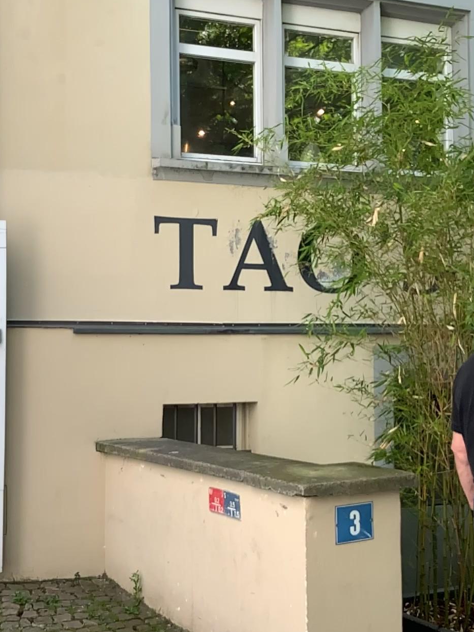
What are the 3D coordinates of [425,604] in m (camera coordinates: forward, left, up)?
(4.33, -0.99, -1.52)

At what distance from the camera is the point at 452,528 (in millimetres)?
4289

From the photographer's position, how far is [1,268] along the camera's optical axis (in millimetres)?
4798

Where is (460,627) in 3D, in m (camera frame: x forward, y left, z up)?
(4.19, -1.13, -1.58)

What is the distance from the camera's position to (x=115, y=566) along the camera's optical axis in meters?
4.94

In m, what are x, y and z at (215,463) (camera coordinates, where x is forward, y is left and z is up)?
(4.10, 0.11, -0.74)

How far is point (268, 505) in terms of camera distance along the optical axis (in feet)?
11.7

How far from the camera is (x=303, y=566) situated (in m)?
3.36

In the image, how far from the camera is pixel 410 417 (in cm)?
438

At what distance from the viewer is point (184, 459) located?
4339 millimetres

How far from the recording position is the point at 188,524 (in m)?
4.19

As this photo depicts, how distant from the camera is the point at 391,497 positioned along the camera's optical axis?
3.59m
